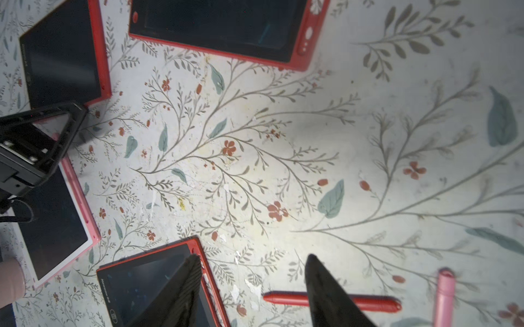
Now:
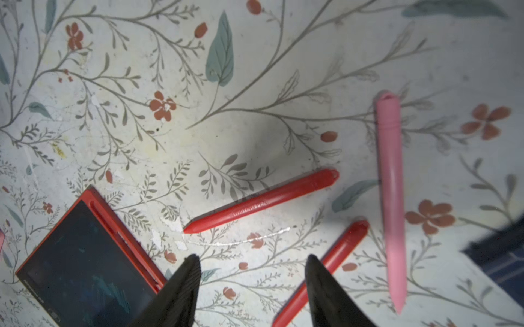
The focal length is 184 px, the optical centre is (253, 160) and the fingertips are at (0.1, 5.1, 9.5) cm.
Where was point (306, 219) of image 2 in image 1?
out of view
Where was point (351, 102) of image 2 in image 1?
[420, 265]
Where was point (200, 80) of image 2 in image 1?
[312, 208]
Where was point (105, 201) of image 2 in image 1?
[203, 250]
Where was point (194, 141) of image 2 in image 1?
[293, 241]
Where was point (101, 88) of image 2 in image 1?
[234, 182]
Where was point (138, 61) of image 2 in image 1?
[270, 179]
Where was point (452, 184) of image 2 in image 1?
out of view
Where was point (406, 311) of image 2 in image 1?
out of view
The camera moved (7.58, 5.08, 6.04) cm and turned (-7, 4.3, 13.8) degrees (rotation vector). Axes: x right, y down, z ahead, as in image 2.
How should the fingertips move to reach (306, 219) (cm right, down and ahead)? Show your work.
In image 1: out of view, so can't triangulate
Estimated depth ≈ 11.2 cm
Right of the camera ≈ 3.2 cm
Down from the camera ≈ 3.4 cm
From the fingertips = (right, down, depth) - fingertips = (3.2, 3.4, 11.2) - (0.1, 5.1, 9.5) = (3.1, -1.7, 1.7) cm
Between the fingers? no
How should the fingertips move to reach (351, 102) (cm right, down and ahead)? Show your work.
In image 1: (420, 265)
Lens distortion: small, but non-square pixels can throw off triangulation
Estimated depth ≈ 9.0 cm
Right of the camera ≈ 4.8 cm
Down from the camera ≈ -2.6 cm
From the fingertips = (right, down, depth) - fingertips = (4.8, -2.6, 9.0) - (0.1, 5.1, 9.5) = (4.7, -7.7, -0.5) cm
Between the fingers? no
